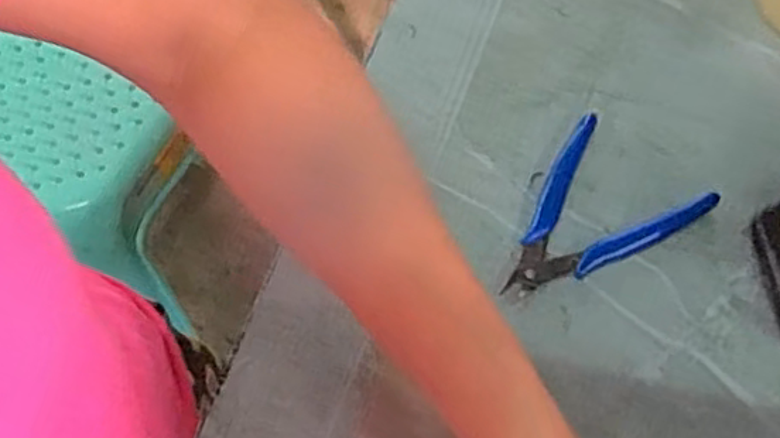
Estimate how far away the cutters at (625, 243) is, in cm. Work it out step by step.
Edges: (502, 293), (718, 193)
Real size ≈ 13.1 cm
Apparent size = √((718 − 502)² + (293 − 193)²) = 238 px
Focal length ≈ 810 px
Depth = focal length × real size / apparent size = 810 × 13.1 / 238 = 44.6 cm
